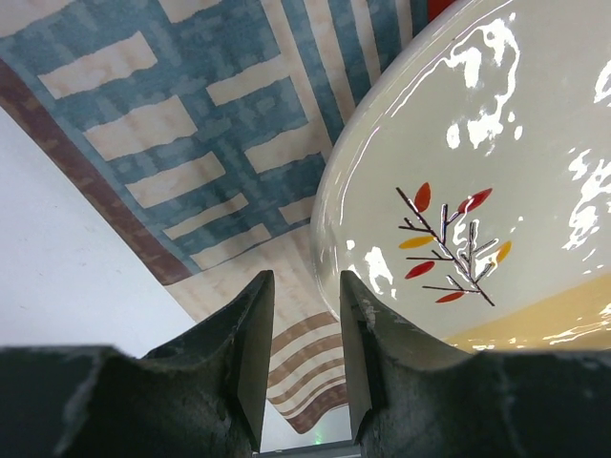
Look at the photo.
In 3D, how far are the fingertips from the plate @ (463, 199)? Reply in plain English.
Measured at the fingertips, my distance to the plate @ (463, 199) is 2.7 in.
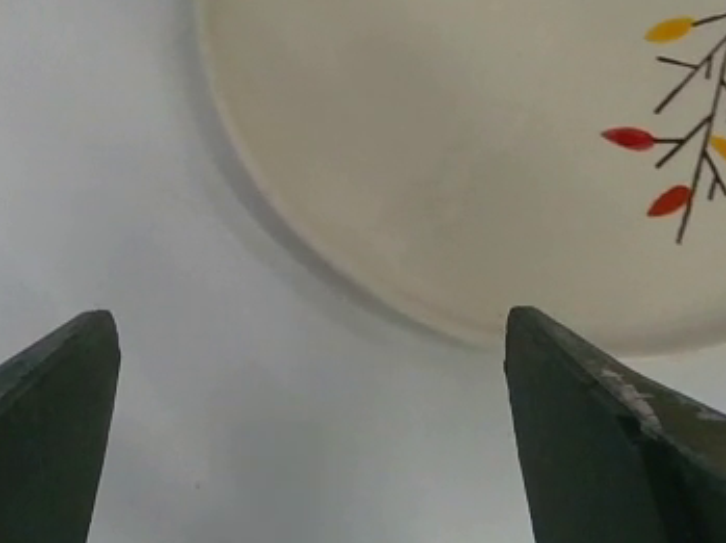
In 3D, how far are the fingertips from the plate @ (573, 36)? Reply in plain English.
Measured at the fingertips, my distance to the plate @ (573, 36) is 4.8 in.
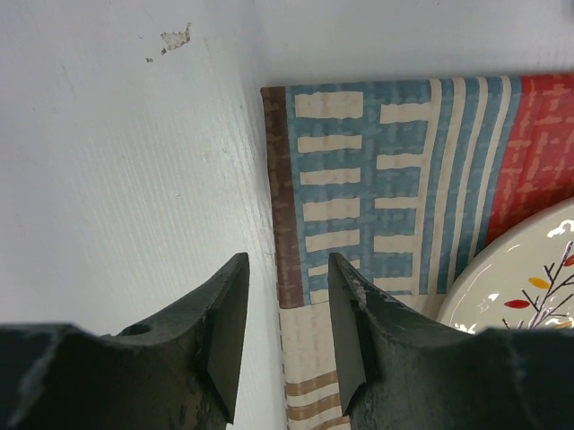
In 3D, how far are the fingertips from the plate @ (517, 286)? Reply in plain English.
Measured at the fingertips, my distance to the plate @ (517, 286) is 5.7 in.
